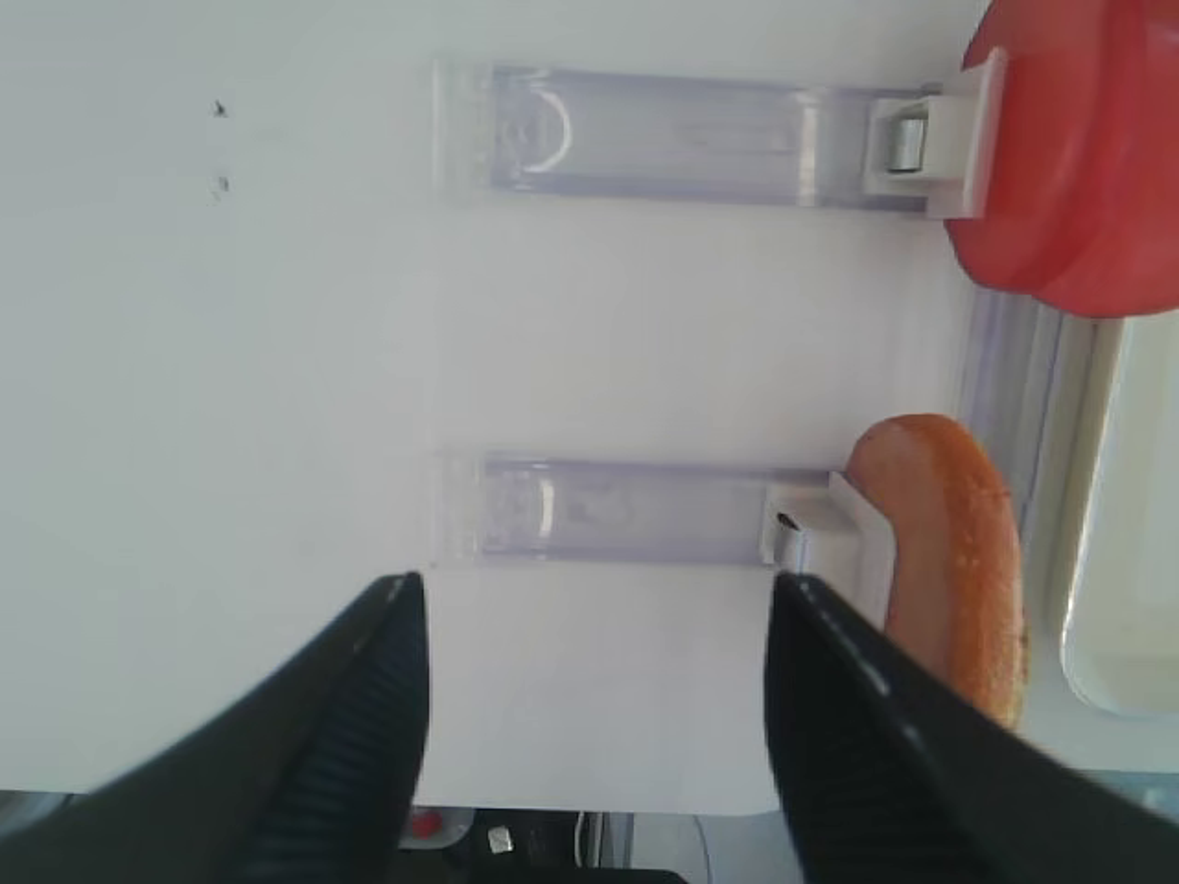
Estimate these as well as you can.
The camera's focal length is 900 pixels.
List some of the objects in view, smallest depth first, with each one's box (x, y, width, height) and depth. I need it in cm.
- red plastic object: [947, 0, 232, 317]; 19.6 cm
- brown bread bun: [846, 414, 180, 312]; 20.0 cm
- white plastic bracket: [864, 48, 144, 171]; 22.7 cm
- white plastic bracket: [763, 473, 134, 155]; 25.0 cm
- white plastic tray: [1061, 315, 118, 405]; 30.9 cm

